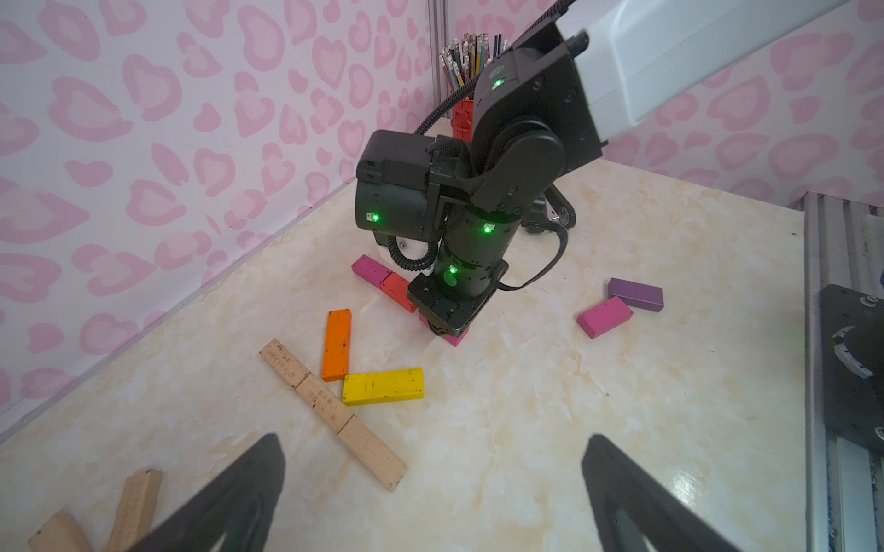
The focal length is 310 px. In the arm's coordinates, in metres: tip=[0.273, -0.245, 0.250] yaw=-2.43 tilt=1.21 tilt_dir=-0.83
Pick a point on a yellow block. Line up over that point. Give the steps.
Yellow block: pixel (400, 384)
Going straight down, the gripper lands at: (455, 532)
Error right in the image: about -0.055 m
Error up in the image: about 0.123 m
Image right, in the arm's axes = (cos(yaw), sin(yaw)) = (cos(-2.43), sin(-2.43)) = (-0.757, -0.653)
Image up, in the arm's axes = (-sin(yaw), cos(yaw)) = (0.653, -0.757)
Move = error right * image right + error up * image up = -0.055 * (-0.757, -0.653) + 0.123 * (0.653, -0.757) = (0.122, -0.057) m
Target = tip + move = (0.273, -0.245) + (0.122, -0.057) = (0.395, -0.302) m
Length of the move = sqrt(0.122^2 + (-0.057)^2) = 0.135 m
Lined up already (within 0.02 m)? 0.135 >= 0.02, so no
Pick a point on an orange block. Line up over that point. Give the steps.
Orange block: pixel (336, 359)
Going straight down, the gripper lands at: (455, 532)
Error right in the image: about -0.136 m
Error up in the image: about 0.156 m
Image right, in the arm's axes = (cos(yaw), sin(yaw)) = (cos(-2.43), sin(-2.43)) = (-0.757, -0.653)
Image up, in the arm's axes = (-sin(yaw), cos(yaw)) = (0.653, -0.757)
Move = error right * image right + error up * image up = -0.136 * (-0.757, -0.653) + 0.156 * (0.653, -0.757) = (0.205, -0.029) m
Target = tip + move = (0.273, -0.245) + (0.205, -0.029) = (0.478, -0.274) m
Length of the move = sqrt(0.205^2 + (-0.029)^2) = 0.207 m
Lined up already (within 0.02 m)? 0.207 >= 0.02, so no
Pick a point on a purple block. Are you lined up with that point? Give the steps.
Purple block: pixel (640, 296)
Going straight down, the gripper lands at: (455, 532)
Error right in the image: about 0.246 m
Error up in the image: about 0.217 m
Image right, in the arm's axes = (cos(yaw), sin(yaw)) = (cos(-2.43), sin(-2.43)) = (-0.757, -0.653)
Image up, in the arm's axes = (-sin(yaw), cos(yaw)) = (0.653, -0.757)
Move = error right * image right + error up * image up = 0.246 * (-0.757, -0.653) + 0.217 * (0.653, -0.757) = (-0.045, -0.325) m
Target = tip + move = (0.273, -0.245) + (-0.045, -0.325) = (0.228, -0.570) m
Length of the move = sqrt((-0.045)^2 + (-0.325)^2) = 0.328 m
Lined up (within 0.02 m)? 0.328 >= 0.02, so no
